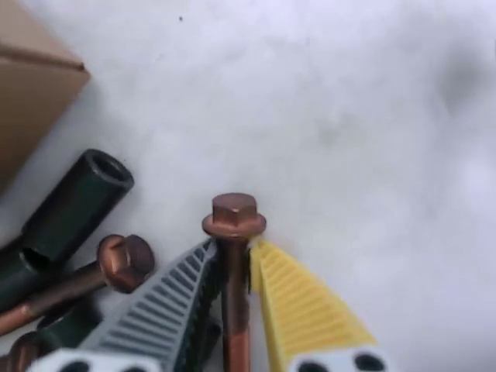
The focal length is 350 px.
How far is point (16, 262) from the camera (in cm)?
11.8
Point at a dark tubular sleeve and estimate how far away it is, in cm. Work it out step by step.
Position in the image: (77, 204)
Endpoints: (36, 251), (116, 160)
Apparent size = √((116 - 36)² + (251 - 160)²) = 121 px
Actual size ≈ 4.1 cm
Depth = focal length · actual size / apparent size = 350 · 4.1 / 121 = 11.9 cm
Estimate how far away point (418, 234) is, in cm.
12.7
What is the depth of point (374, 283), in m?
0.131
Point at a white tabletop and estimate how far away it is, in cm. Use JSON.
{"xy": [349, 101], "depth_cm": 12.1}
